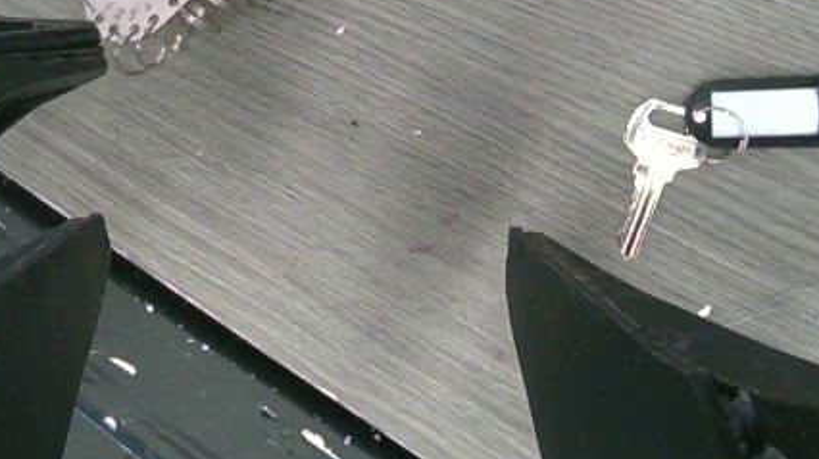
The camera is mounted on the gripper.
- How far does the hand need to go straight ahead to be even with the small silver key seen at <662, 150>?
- The along-axis distance from the fingertips to the small silver key seen at <662, 150> works out to 7.5 centimetres.
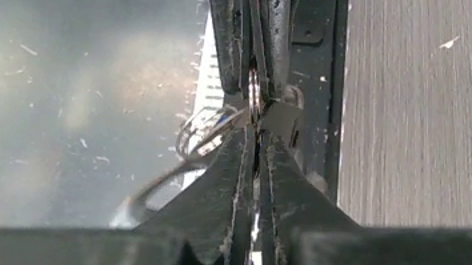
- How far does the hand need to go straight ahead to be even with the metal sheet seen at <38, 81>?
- The along-axis distance from the fingertips to the metal sheet seen at <38, 81> works out to 24.9 centimetres.
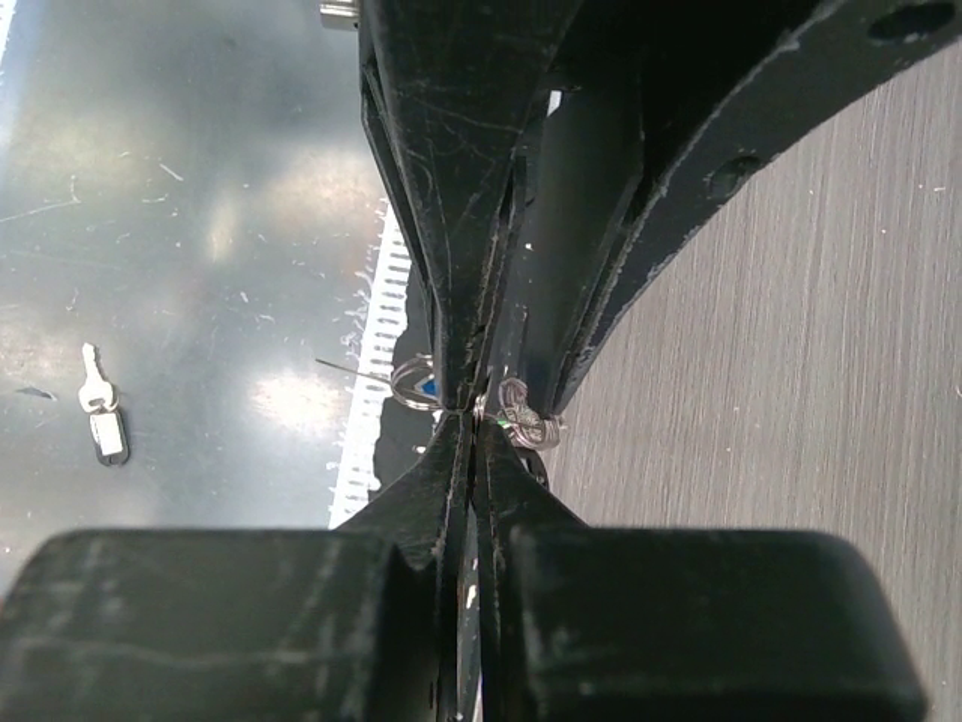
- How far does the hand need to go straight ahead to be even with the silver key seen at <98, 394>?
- The along-axis distance from the fingertips to the silver key seen at <98, 394> works out to 18.9 centimetres.
